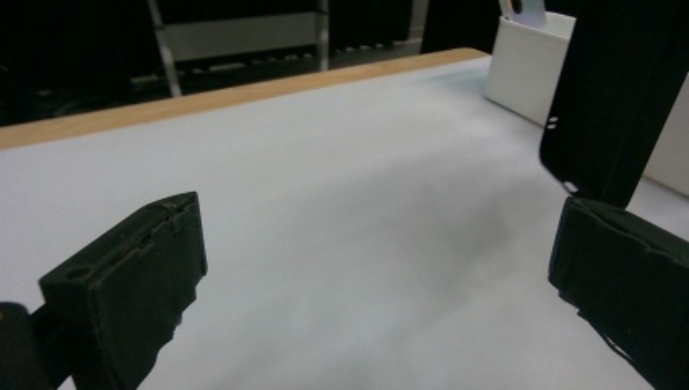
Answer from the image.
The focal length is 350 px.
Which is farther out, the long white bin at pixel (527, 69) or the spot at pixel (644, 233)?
Ranking the long white bin at pixel (527, 69) and the spot at pixel (644, 233) by depth, the farther comes out as the long white bin at pixel (527, 69).
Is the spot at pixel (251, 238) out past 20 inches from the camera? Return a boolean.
false
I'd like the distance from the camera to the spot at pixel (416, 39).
From where the picture was taken, the spot at pixel (416, 39) is about 267.3 centimetres away.
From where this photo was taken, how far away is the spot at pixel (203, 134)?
The spot at pixel (203, 134) sits 35.4 centimetres from the camera.
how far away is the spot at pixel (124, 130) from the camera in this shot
The spot at pixel (124, 130) appears at a camera distance of 35.1 centimetres.
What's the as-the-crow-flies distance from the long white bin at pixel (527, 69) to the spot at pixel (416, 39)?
The 3D distance between the long white bin at pixel (527, 69) and the spot at pixel (416, 39) comes to 253.5 centimetres.
